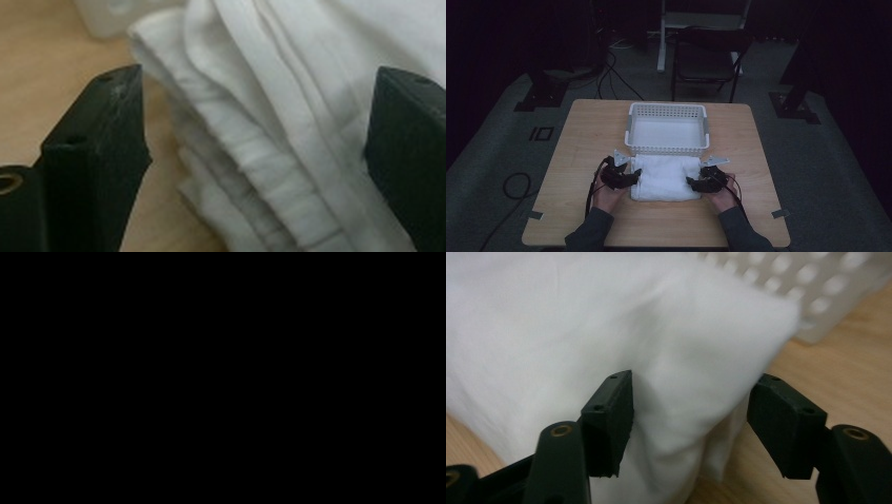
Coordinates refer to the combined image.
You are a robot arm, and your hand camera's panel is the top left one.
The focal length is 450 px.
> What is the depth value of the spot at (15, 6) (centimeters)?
Roughly 19.3 cm from the viewpoint.
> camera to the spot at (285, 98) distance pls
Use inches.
Roughly 4.0 in.
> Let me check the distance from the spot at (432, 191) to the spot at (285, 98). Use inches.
Straight line: 1.4 in.
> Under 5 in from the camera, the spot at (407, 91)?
yes
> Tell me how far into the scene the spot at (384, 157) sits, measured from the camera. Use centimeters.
Maybe 9.4 cm.
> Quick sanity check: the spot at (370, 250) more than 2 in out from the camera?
yes
